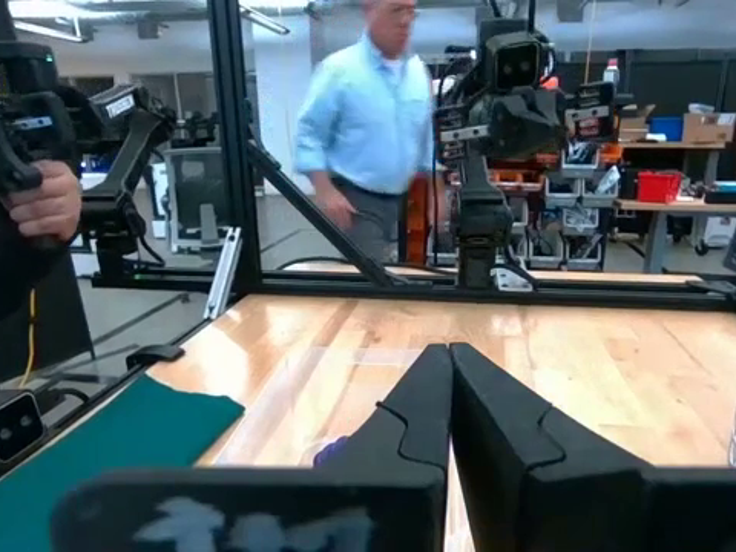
distance camera to the spot at pixel <362, 353> - 58.2 cm
line length the spot at pixel <275, 25> to the spot at pixel <362, 353> - 481.3 cm
Euclidean distance the spot at pixel <186, 270> to the spot at pixel <192, 261> - 6.1 cm
